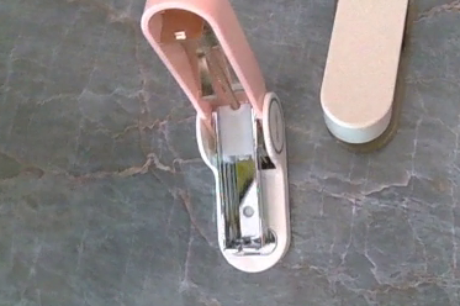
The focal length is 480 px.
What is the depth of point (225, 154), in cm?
17.7
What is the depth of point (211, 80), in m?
0.162
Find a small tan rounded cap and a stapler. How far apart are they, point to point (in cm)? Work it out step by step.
Small tan rounded cap: pixel (366, 52), depth ≈ 14.8 cm
Stapler: pixel (243, 175), depth ≈ 17.9 cm
Offset across the image ≈ 5.6 cm
Depth offset = 17.9 - 14.8 = 3.1 cm
Distance = √(offset across the image² + depth offset²) = √(5.6² + 3.1²) = 6.4 cm
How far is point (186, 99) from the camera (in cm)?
20.3
